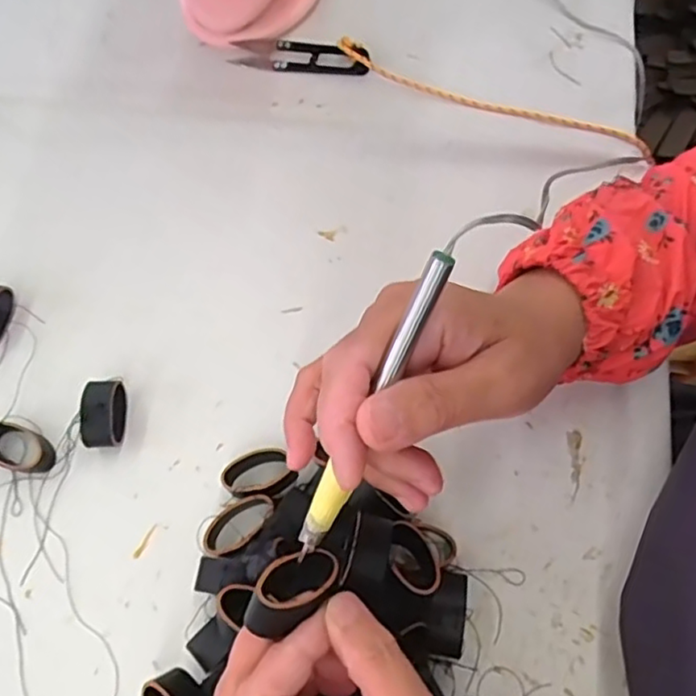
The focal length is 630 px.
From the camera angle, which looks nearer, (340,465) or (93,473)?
(340,465)

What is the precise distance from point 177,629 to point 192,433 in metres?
0.104

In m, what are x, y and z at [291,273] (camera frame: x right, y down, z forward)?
(-0.036, -0.047, 0.396)

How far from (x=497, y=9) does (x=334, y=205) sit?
8.01 inches

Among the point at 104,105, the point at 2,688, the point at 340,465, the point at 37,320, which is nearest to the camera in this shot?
the point at 340,465

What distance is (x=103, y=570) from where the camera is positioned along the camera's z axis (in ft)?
1.117

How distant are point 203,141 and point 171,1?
124 millimetres

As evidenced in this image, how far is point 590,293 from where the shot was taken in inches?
10.98

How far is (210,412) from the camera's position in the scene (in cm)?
36.9

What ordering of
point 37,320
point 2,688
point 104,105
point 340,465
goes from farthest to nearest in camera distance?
point 104,105 > point 37,320 > point 2,688 > point 340,465

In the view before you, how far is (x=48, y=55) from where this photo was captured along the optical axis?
1.515 feet

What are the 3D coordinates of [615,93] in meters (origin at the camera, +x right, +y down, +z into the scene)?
(0.177, -0.169, 0.418)

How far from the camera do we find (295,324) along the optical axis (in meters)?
0.384

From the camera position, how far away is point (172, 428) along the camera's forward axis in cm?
36.7

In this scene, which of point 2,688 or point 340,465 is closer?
point 340,465

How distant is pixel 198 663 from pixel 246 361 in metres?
0.162

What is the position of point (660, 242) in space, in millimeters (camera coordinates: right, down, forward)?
(150, -51, 302)

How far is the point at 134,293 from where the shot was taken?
1.287 ft

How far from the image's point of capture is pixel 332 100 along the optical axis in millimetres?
425

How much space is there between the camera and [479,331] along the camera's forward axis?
23.6cm

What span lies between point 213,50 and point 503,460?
345 millimetres

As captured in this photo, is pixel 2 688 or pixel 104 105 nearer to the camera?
pixel 2 688

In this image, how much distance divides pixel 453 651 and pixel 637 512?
124 mm
